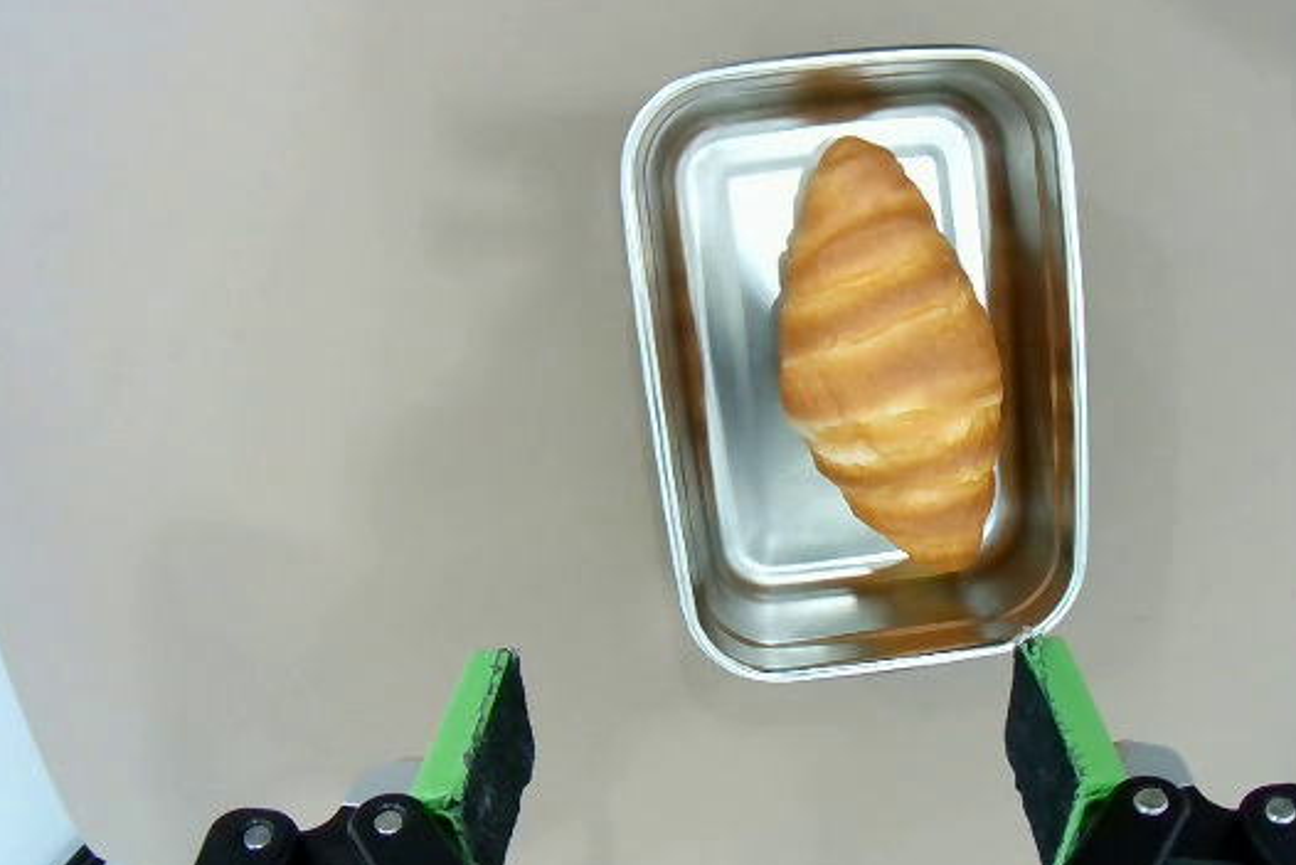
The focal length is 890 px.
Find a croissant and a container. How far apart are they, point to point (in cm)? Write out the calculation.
Croissant: pixel (890, 380), depth ~ 25.8 cm
Container: pixel (797, 590), depth ~ 32.4 cm
Offset in the image plane ~ 7.8 cm
Depth offset = 32.4 - 25.8 = 6.6 cm
Straight-line distance = sqrt(offset in the image plane**2 + depth offset**2) = sqrt(7.8**2 + 6.6**2) = 10.2 cm
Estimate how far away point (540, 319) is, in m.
0.301
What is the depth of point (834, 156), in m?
0.265
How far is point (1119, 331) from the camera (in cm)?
30.2
